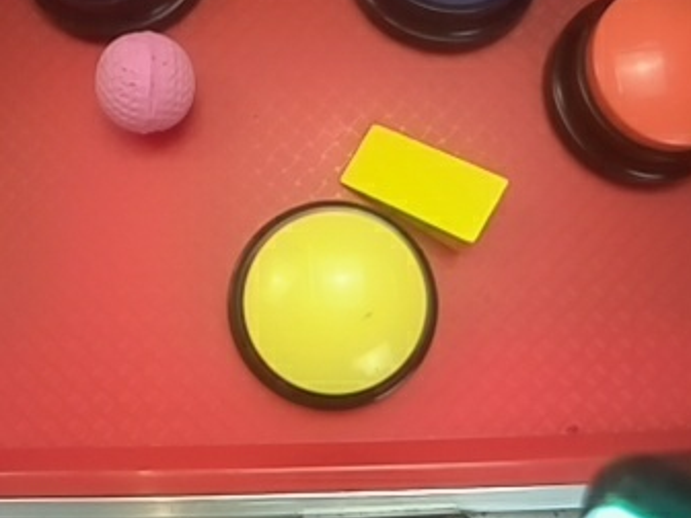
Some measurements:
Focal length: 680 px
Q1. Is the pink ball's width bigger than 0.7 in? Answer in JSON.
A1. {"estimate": true}

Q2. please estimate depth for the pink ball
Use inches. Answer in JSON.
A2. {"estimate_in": 11}

